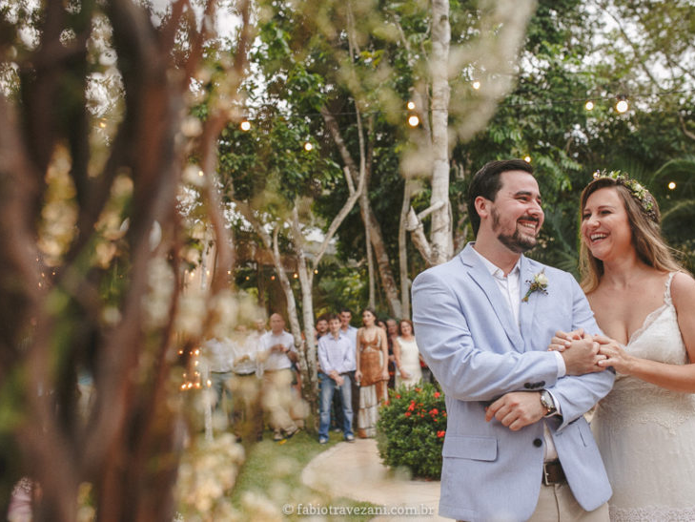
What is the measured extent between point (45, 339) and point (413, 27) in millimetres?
10192

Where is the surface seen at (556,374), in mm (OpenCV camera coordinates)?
(601, 327, 1705)

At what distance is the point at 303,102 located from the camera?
348 inches

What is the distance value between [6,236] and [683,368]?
6.90 ft

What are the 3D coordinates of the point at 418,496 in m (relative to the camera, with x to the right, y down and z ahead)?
(0.61, 2.04, 5.15)

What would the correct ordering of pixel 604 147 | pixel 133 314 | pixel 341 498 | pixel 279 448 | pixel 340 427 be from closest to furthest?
pixel 133 314
pixel 279 448
pixel 341 498
pixel 340 427
pixel 604 147

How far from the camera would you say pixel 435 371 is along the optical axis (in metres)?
1.82

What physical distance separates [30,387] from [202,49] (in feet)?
1.02

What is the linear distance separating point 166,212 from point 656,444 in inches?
80.5

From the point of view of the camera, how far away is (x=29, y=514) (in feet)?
1.47

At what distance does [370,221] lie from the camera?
41.1 ft

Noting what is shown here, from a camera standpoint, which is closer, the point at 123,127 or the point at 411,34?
the point at 123,127

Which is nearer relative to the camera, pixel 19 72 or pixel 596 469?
pixel 19 72

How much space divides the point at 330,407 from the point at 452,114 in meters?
5.57

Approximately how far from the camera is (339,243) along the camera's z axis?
14.5 meters

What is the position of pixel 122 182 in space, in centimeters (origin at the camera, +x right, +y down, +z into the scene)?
(-19, -7, 51)

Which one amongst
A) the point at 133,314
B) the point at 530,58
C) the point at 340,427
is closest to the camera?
the point at 133,314

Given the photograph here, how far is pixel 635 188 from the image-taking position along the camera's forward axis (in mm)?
2288

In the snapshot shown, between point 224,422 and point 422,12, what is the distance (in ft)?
30.4

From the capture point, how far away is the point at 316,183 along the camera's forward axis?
986cm

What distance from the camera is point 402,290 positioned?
11997 mm

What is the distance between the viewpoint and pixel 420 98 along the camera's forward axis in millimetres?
9379
